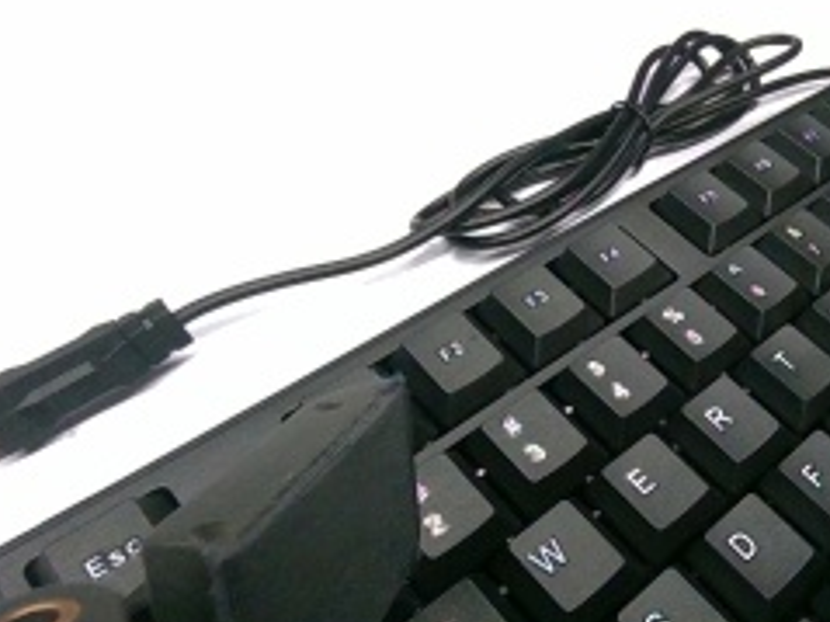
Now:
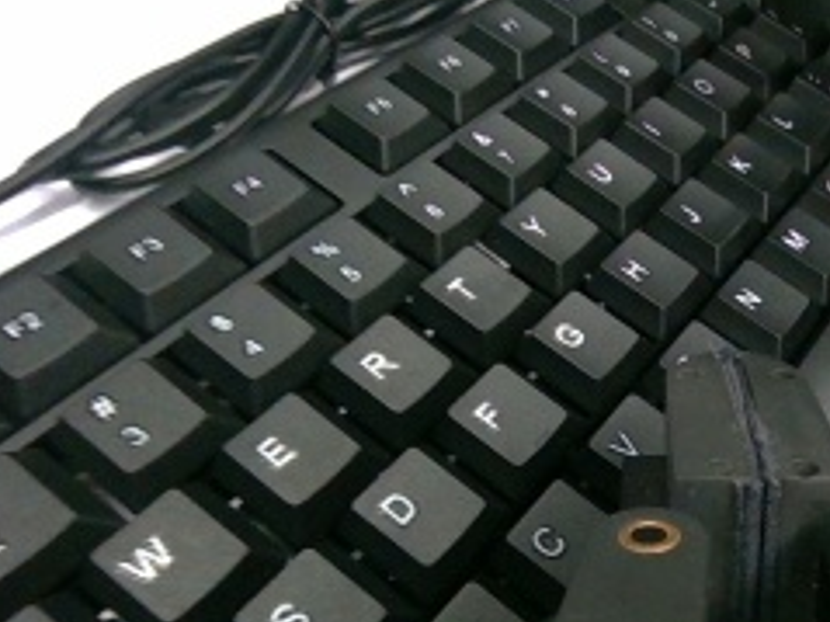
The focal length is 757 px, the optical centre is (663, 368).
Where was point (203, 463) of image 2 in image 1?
[580, 483]
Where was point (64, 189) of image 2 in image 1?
[437, 243]
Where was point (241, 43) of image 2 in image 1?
[579, 133]
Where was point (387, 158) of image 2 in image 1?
[713, 241]
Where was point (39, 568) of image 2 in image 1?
[470, 548]
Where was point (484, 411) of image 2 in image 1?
[809, 471]
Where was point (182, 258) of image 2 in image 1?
[562, 310]
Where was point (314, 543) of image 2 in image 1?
[667, 564]
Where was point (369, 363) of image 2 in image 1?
[712, 415]
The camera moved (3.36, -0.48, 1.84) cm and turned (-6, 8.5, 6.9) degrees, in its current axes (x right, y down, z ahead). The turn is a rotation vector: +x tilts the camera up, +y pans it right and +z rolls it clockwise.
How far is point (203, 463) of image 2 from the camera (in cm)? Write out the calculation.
In image 1: (580, 483)
Lens distortion: small
Without the rotation = (580, 483) rotated by (6, -8.5, -6.9) degrees = (475, 421)
Shift in x = 475 − 203 = 272 px
Pixels from centre = 475 − 663 = -188 px
Depth = (focal length × move right − pixels from centre × move ahead) ÷ shift = (757 × 3.36 − (-188) × 1.84) ÷ 272 = (2543.52 − (-345.92)) ÷ 272 = 2889.44 ÷ 272 = 10.6 cm
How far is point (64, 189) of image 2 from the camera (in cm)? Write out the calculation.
In image 1: (437, 243)
Lens distortion: small
Without the rotation = (437, 243) rotated by (6, -8.5, -6.9) degrees = (282, 188)
Shift in x = 282 − 64 = 218 px
Pixels from centre = 282 − 663 = -381 px
Depth = (focal length × move right − pixels from centre × move ahead) ÷ shift = (757 × 3.36 − (-381) × 1.84) ÷ 218 = (2543.52 − (-701.04)) ÷ 218 = 3244.56 ÷ 218 = 14.9 cm
